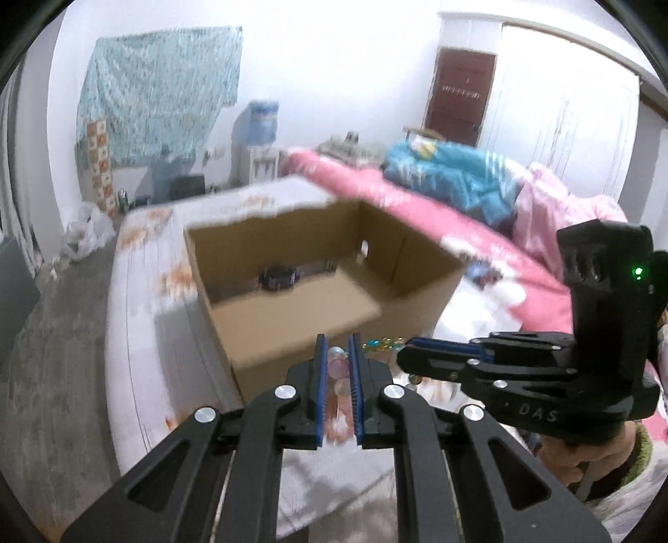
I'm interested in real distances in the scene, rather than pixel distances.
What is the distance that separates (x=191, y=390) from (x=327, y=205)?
31.0 centimetres

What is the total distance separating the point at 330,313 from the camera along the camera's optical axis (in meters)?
0.34

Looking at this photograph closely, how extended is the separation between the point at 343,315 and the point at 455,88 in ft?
9.79

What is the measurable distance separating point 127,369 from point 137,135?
1853 mm

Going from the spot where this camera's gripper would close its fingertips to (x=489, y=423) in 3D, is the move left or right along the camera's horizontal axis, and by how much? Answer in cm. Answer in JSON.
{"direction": "right", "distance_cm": 4.4}

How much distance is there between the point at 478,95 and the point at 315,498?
305.2 centimetres

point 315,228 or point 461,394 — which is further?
point 315,228

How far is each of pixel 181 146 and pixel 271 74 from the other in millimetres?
864

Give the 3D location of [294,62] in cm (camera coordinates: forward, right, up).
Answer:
(145.1, -31.7, 171.1)

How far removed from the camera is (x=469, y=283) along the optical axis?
407 mm

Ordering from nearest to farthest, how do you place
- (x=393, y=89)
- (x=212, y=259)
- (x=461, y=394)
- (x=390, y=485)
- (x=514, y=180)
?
(x=390, y=485)
(x=461, y=394)
(x=212, y=259)
(x=514, y=180)
(x=393, y=89)

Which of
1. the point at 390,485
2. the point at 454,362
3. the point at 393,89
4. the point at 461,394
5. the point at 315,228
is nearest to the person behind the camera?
the point at 454,362

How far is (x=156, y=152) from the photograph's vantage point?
4.374 feet

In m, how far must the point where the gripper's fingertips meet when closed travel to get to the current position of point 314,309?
0.21

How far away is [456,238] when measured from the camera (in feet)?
1.67

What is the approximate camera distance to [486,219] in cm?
63.2

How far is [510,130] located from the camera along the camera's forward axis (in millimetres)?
1727

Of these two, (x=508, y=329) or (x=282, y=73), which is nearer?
(x=508, y=329)

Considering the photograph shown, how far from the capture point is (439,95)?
7.072ft

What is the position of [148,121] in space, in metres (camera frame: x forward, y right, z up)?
(1.161, -1.288, 1.106)

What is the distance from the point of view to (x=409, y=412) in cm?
6.4

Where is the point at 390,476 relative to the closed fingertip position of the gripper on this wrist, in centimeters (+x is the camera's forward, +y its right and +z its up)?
(5.0, 5.0, -14.1)

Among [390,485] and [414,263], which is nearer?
[390,485]

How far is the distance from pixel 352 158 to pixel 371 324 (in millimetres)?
795

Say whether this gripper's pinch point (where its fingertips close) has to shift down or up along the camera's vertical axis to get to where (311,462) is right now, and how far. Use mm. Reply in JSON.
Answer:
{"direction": "down", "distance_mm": 125}

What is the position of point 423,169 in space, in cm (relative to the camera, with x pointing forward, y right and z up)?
(73.6, 28.4, 36.0)

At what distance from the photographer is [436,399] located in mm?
249
